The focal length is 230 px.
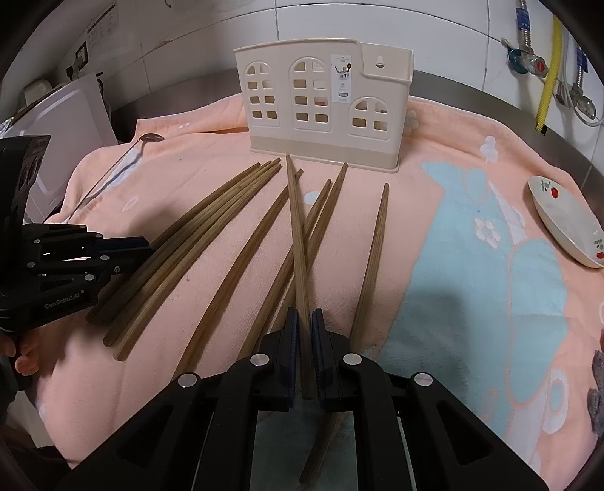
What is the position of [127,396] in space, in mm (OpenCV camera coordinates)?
(-109, 87, 95)

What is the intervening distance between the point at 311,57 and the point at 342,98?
0.175 feet

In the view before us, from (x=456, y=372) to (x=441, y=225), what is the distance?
0.126 m

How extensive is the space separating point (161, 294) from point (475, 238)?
0.258 metres

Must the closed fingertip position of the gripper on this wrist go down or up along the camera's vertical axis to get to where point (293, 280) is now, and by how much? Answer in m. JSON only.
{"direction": "up", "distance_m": 0.021}

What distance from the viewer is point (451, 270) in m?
0.145

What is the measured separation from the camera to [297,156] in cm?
25.6

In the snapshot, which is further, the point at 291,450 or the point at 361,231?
the point at 361,231

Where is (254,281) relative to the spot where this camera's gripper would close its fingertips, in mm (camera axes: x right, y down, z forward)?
(-32, -20, 19)

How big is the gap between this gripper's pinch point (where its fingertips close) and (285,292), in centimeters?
2.3

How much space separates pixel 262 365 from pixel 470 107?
39.7 centimetres

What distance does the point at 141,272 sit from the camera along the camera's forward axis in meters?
0.155

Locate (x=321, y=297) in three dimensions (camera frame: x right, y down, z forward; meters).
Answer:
(0.012, 0.024, 0.139)

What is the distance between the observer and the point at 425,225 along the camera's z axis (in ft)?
0.577

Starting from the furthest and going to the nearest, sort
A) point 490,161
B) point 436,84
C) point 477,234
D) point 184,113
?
1. point 184,113
2. point 490,161
3. point 436,84
4. point 477,234

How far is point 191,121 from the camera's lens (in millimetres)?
358

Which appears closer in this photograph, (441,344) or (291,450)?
(291,450)

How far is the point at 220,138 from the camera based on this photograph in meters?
0.324

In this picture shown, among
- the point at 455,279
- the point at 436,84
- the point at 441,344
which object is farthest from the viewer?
the point at 436,84

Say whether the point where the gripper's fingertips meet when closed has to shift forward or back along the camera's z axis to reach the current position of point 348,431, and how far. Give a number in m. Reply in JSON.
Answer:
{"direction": "back", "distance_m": 0.042}

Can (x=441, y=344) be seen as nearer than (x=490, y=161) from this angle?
Yes

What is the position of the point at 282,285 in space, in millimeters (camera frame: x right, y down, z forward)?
(-12, 18, 144)

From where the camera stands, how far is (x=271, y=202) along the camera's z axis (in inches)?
7.95

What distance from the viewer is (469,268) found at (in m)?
0.144

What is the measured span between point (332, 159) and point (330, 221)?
10.2cm

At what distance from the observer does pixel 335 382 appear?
0.067 metres

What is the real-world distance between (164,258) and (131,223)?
0.309 feet
